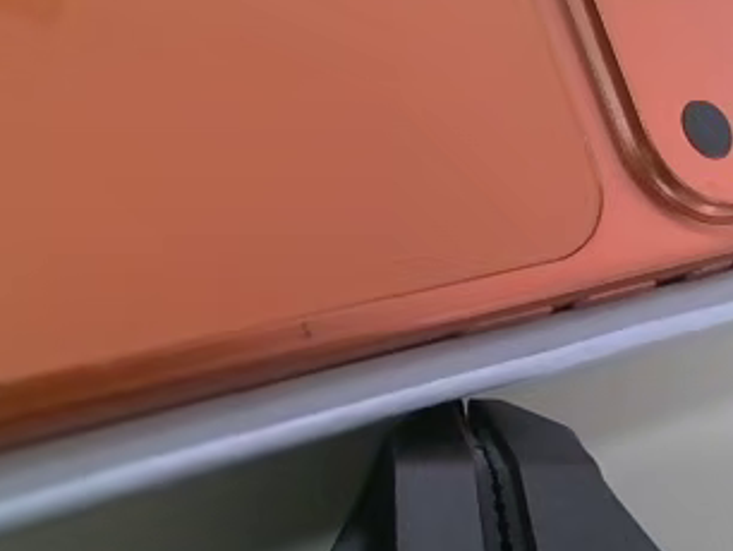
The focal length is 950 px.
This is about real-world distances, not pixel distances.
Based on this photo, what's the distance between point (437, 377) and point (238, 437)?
0.019 m.

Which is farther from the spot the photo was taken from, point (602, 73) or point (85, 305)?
Point (602, 73).

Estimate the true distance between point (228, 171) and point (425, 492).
0.032 m.

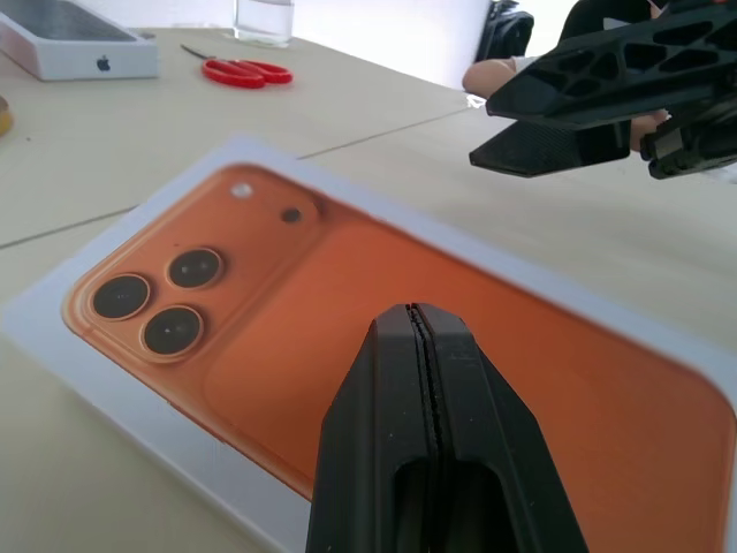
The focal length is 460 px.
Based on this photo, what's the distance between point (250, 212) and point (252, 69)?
0.392 m.

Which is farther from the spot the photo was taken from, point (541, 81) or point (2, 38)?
Point (2, 38).

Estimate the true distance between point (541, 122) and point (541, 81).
0.014 m.

